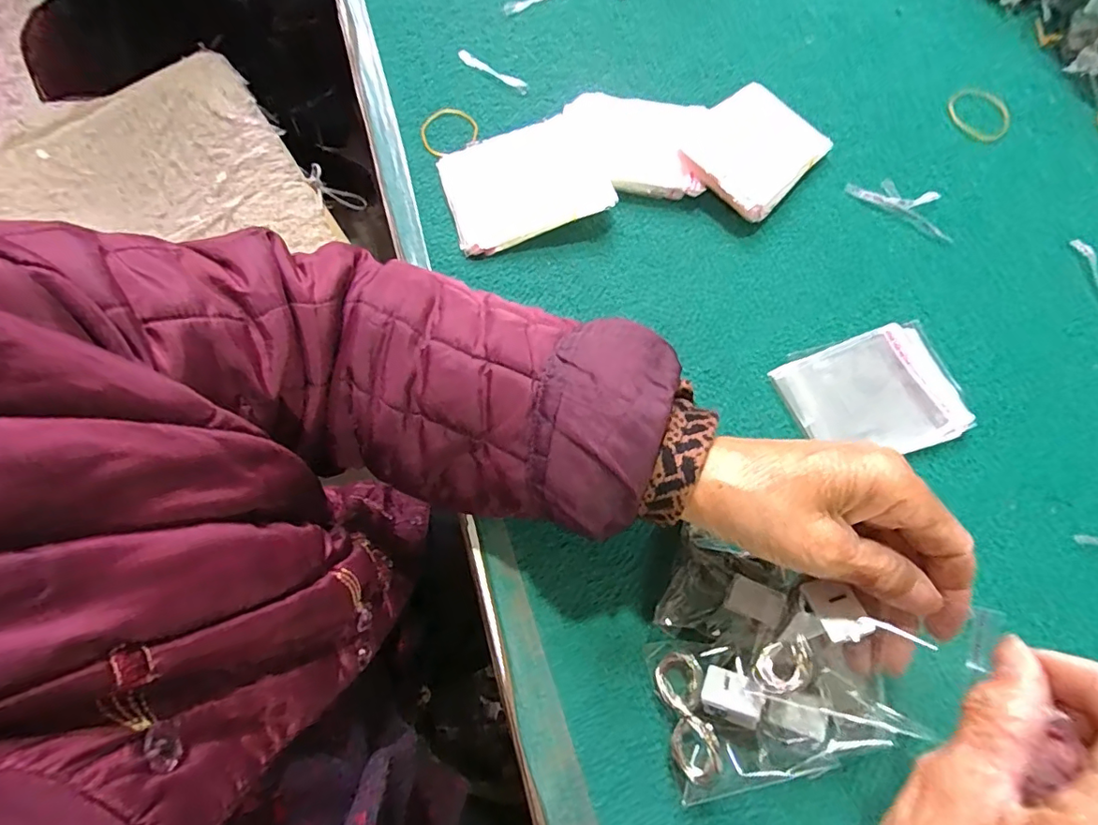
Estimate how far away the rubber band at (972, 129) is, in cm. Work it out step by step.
Edge pixels: (947, 115), (1010, 115)
True span: about 4.7 cm
Span in the image = 1010 - 947 = 63 px
Focal length: about 520 px
Depth = focal length * true span / span in the image = 520 * 4.7 / 63 = 38.8 cm
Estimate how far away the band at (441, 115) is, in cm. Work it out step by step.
Edge pixels: (421, 144), (475, 120)
True span: about 4.3 cm
Span in the image = sqrt((475 - 421)^2 + (144 - 120)^2) = 59 px
Depth = focal length * true span / span in the image = 520 * 4.3 / 59 = 37.9 cm
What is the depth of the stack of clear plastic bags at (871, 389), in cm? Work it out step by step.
Edge pixels: (801, 429), (947, 374)
True span: about 9.4 cm
Span in the image = sqrt((947 - 801)^2 + (429 - 374)^2) = 156 px
Depth = focal length * true span / span in the image = 520 * 9.4 / 156 = 31.3 cm
